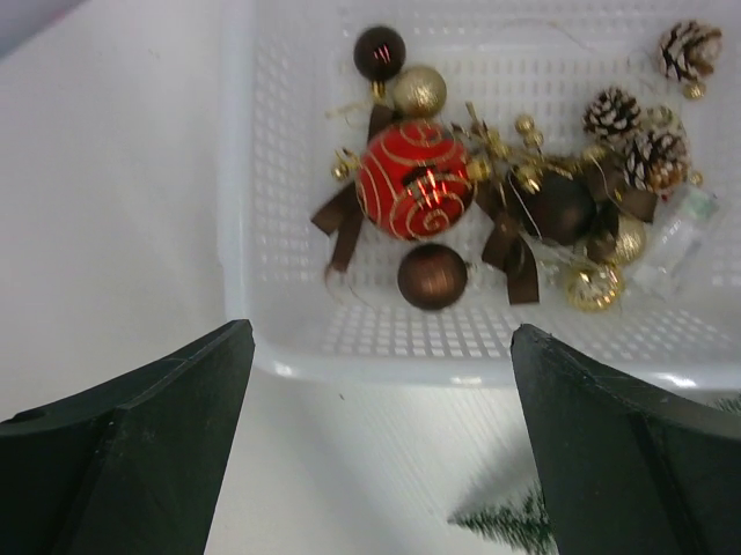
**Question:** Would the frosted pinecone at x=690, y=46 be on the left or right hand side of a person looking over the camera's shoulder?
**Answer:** Right.

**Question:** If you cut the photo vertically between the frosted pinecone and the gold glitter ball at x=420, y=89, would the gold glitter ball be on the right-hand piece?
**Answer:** No.

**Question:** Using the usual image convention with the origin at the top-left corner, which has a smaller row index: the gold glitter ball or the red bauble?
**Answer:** The gold glitter ball.

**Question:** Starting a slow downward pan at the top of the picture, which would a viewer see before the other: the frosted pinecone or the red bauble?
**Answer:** The frosted pinecone.

